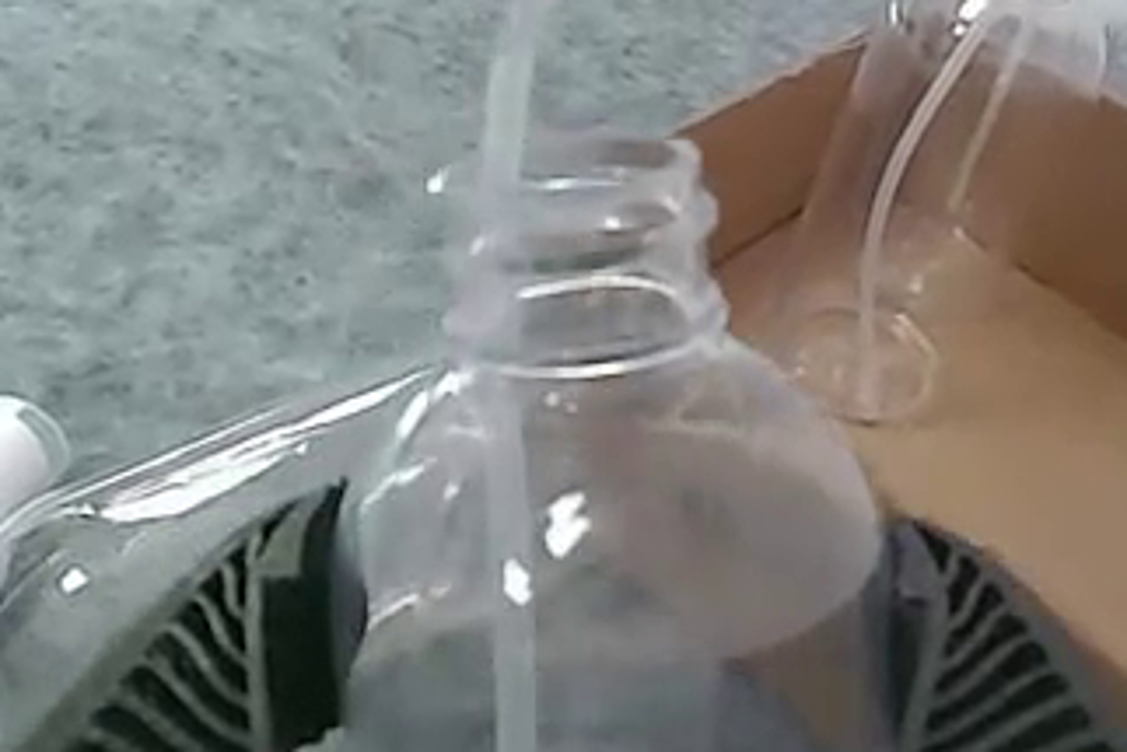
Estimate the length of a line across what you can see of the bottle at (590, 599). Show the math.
Actual size ≈ 4.0 cm
Opposite edges: (365, 599), (883, 599)
Apparent size = 883 - 365 = 518 px
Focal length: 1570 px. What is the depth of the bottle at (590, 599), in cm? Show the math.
Distance = focal length · actual size / apparent size = 1570 · 4.0 / 518 = 12.1 cm
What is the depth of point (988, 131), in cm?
32.6
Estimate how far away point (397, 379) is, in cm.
31.6
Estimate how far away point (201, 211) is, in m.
0.34
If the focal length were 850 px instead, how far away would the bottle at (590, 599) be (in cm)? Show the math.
Distance = focal length · actual size / apparent size = 850 · 4.0 / 518 = 6.6 cm
